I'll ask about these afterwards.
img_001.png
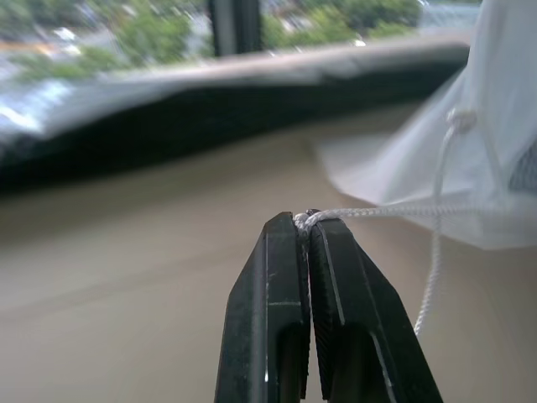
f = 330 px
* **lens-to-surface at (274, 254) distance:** 7.2 centimeters
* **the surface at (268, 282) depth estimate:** 6.5 centimeters
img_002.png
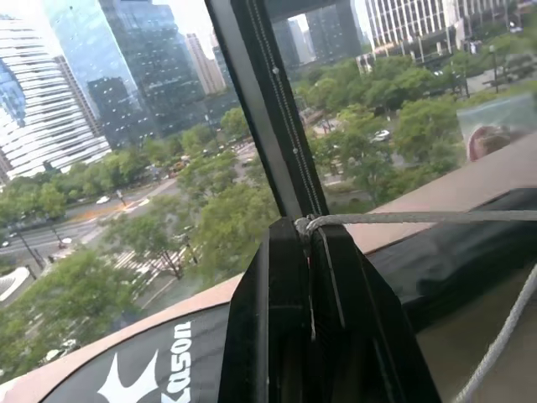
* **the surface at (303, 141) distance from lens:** 84.3 centimeters
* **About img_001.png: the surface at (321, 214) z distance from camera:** 8.6 centimeters
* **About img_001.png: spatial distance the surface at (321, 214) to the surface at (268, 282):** 2.8 centimeters
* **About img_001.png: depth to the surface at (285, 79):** 28.7 centimeters
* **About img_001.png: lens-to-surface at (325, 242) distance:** 7.5 centimeters
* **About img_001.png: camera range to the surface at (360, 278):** 6.6 centimeters
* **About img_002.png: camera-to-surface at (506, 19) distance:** 101.8 centimeters
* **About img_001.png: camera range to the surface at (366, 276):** 6.6 centimeters
